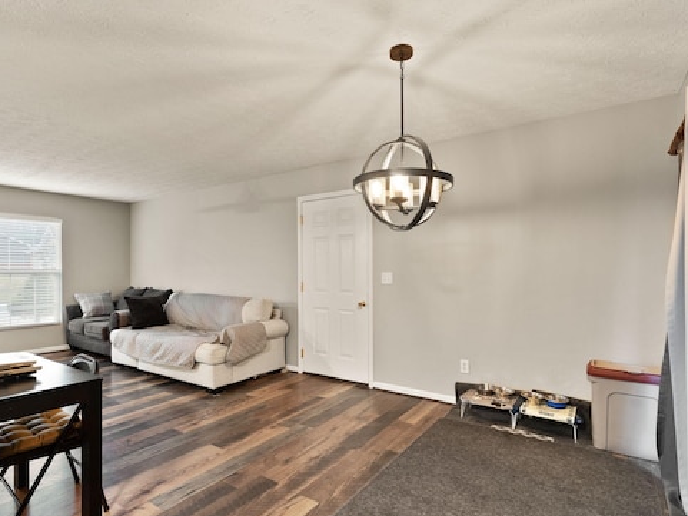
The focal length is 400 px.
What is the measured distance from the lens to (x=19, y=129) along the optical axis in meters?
3.33

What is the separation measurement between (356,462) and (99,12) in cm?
278

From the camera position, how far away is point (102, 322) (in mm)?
5574

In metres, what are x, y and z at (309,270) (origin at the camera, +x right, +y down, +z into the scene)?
(-0.39, 0.15, 4.54)

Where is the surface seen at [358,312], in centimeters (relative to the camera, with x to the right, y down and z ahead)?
(15, 58, 415)

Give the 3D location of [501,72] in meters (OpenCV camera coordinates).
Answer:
(0.95, -1.12, 2.41)

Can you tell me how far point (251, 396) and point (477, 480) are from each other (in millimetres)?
2288

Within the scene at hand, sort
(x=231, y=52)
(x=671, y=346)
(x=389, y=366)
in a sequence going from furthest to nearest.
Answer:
(x=389, y=366) > (x=231, y=52) > (x=671, y=346)

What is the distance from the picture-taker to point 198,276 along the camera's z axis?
19.0 ft

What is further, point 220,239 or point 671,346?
point 220,239

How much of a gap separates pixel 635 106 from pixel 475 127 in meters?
1.11

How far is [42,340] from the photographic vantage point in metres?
5.81

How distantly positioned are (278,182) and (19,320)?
4.23 metres

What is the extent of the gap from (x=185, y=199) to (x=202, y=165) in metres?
1.68

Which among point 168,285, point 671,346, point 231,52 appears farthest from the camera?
point 168,285

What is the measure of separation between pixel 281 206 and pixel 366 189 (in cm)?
291

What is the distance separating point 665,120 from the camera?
272 centimetres

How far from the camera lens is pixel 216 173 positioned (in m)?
4.85

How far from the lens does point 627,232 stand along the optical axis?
2817mm

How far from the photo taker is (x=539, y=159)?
125 inches

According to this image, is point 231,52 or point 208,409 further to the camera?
point 208,409

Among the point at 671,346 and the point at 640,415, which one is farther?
the point at 640,415

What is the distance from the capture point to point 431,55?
2225 mm
